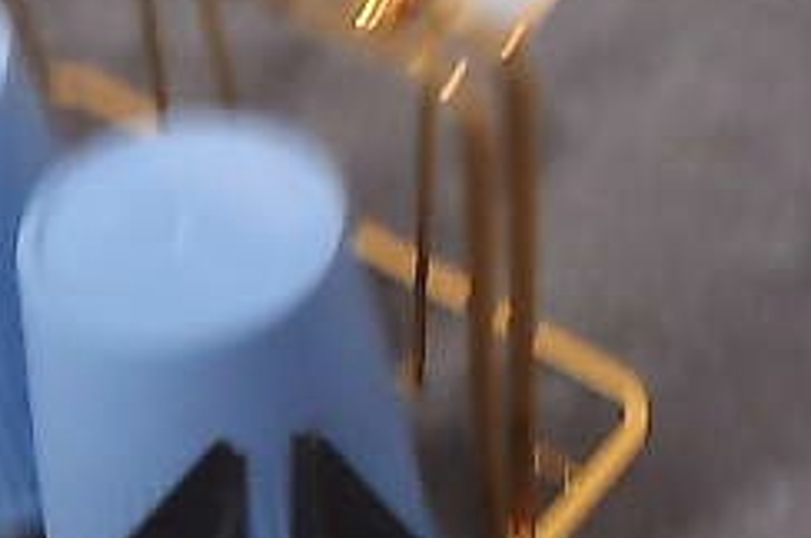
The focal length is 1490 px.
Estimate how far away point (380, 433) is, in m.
0.267
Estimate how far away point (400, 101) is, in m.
0.472
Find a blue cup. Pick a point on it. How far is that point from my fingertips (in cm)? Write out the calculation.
Where the fingertips would meet: at (274, 490), depth: about 12.3 cm
Blue cup: at (194, 293), depth: about 24.1 cm
Forward = object depth - fingertip depth = 24.1 - 12.3 = 11.8 cm
Right of the fingertips: about -1.2 cm
Down from the fingertips: about -0.3 cm
Straight-line distance = sqrt(forward^2 + right^2 + down^2) = sqrt(11.8^2 + (-1.2)^2 + (-0.3)^2) = 11.9 cm
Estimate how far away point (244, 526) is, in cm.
11.4
